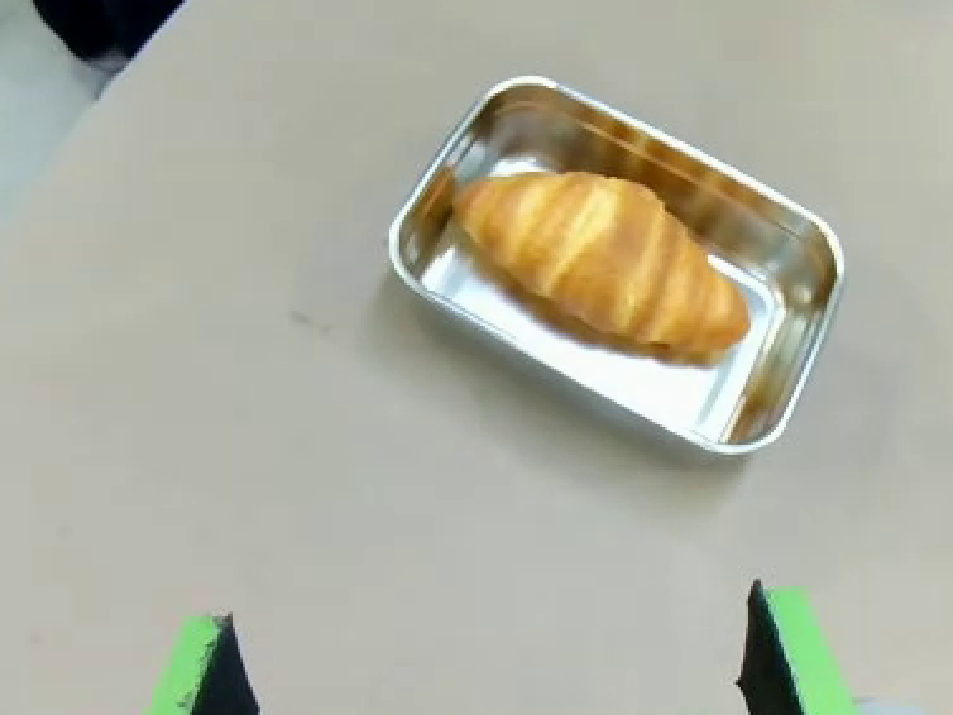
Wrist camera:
Vertical direction in the photo, the golden croissant-shaped bread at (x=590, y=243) to the metal tray at (x=731, y=408): down.
To bring the metal tray at (x=731, y=408) to the horizontal middle of the image, push it to the left.
